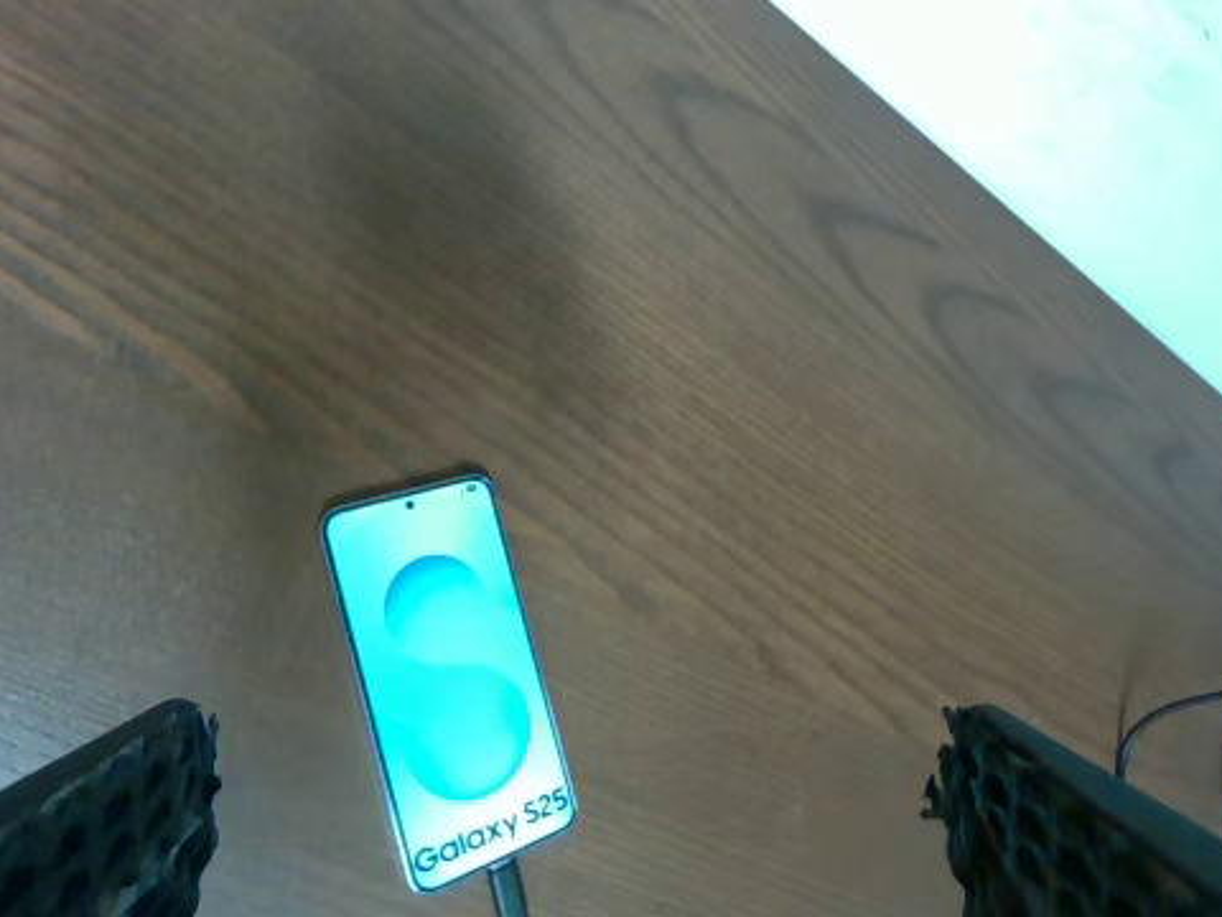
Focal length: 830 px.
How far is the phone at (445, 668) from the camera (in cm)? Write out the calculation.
Real span ≈ 14.5 cm
Edge pixels: (399, 491), (497, 861)
Span in pixels = √((497 − 399)² + (861 − 491)²) = 383 px
Depth = focal length × real span ÷ span in pixels = 830 × 14.5 ÷ 383 = 31.4 cm
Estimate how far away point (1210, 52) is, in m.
0.418
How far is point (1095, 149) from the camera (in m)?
0.487
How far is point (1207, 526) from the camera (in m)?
0.594
